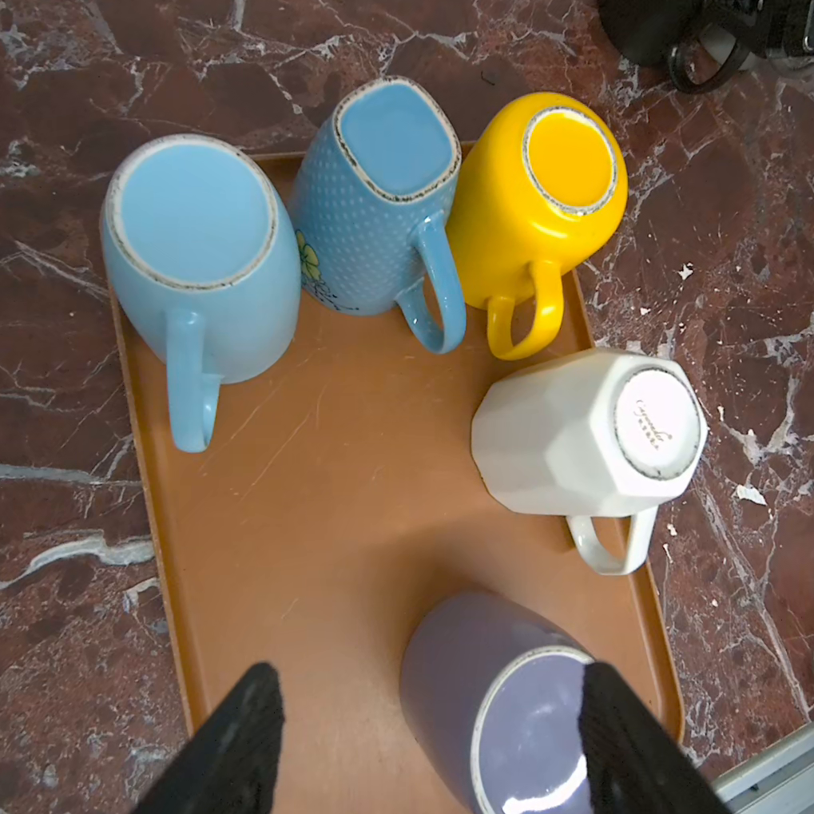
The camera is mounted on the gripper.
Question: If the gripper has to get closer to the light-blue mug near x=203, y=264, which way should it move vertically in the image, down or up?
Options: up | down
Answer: up

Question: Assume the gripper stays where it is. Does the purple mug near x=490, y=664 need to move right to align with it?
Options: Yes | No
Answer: No

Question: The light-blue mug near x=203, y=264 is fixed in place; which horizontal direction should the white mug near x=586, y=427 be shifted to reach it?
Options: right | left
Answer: left

